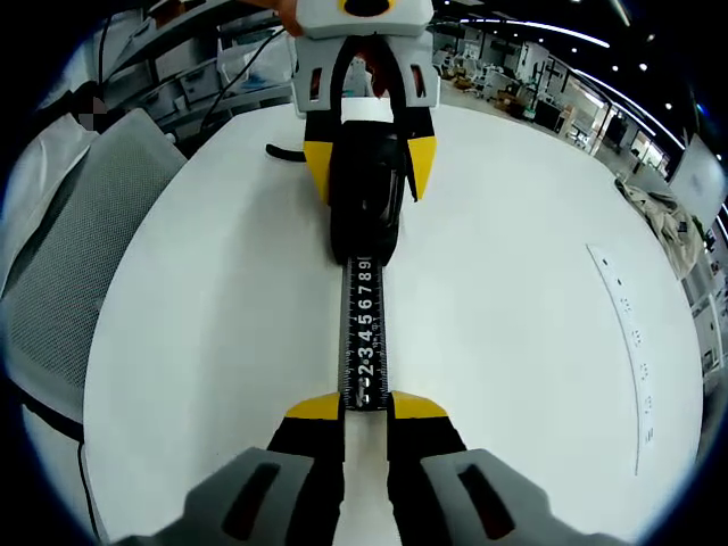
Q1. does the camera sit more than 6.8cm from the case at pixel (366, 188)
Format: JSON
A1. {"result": true}

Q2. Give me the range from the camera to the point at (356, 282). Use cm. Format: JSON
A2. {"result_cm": 14.8}

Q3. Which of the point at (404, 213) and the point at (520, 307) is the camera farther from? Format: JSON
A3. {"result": "point at (404, 213)"}

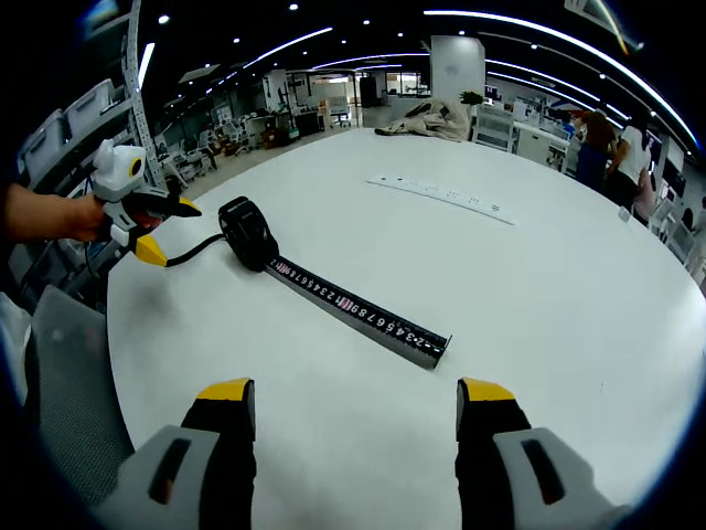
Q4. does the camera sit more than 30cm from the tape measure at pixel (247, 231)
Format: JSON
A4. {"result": false}

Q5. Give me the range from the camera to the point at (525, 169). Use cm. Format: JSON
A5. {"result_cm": 54.5}

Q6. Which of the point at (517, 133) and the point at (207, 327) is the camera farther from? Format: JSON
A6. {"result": "point at (517, 133)"}

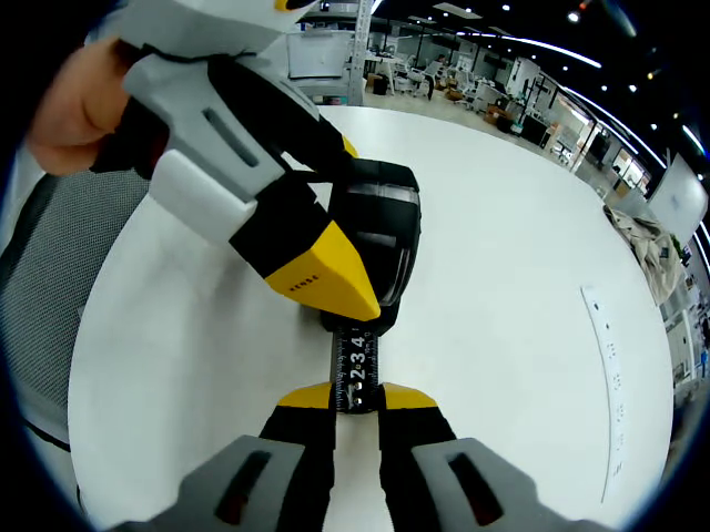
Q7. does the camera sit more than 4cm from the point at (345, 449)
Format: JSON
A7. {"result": true}

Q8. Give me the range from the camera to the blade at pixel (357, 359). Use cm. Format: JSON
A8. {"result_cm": 11.6}

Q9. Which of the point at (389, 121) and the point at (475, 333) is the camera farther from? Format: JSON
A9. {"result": "point at (389, 121)"}

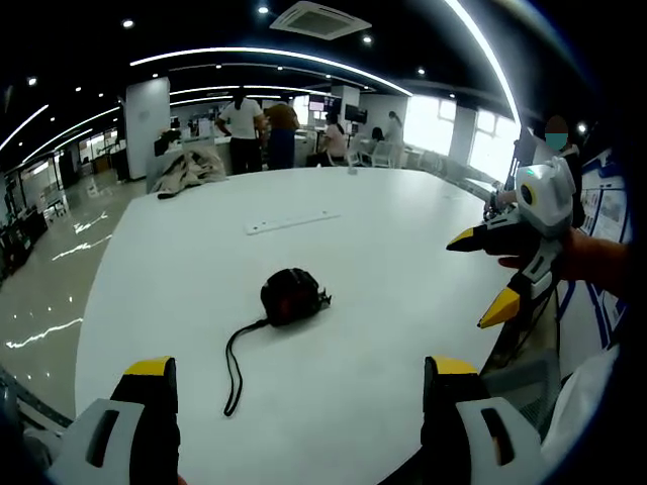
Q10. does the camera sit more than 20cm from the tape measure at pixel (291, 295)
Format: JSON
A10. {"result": true}

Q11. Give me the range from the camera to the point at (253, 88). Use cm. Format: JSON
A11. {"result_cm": 497.7}

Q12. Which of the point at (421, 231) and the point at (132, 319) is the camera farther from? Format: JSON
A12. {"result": "point at (421, 231)"}

